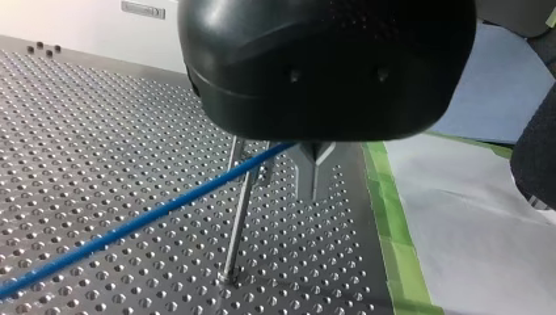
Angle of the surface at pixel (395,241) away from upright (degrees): 90
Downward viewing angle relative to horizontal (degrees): 30
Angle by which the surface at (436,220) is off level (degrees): 3
